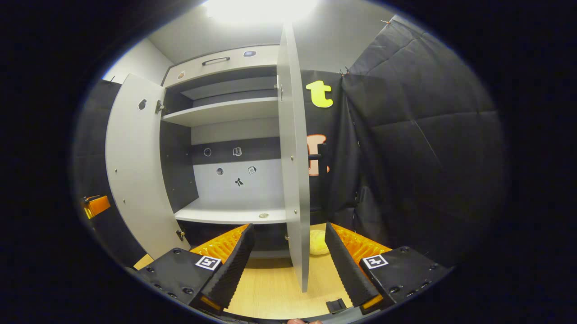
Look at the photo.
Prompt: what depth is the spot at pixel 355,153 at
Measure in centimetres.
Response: 91.3

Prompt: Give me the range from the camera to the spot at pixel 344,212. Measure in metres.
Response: 0.949

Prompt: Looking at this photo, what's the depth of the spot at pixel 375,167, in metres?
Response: 0.734

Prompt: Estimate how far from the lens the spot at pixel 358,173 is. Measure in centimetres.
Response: 91.2

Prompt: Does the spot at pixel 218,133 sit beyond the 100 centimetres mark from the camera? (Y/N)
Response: N.

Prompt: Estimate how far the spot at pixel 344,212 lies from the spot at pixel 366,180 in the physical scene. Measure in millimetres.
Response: 306

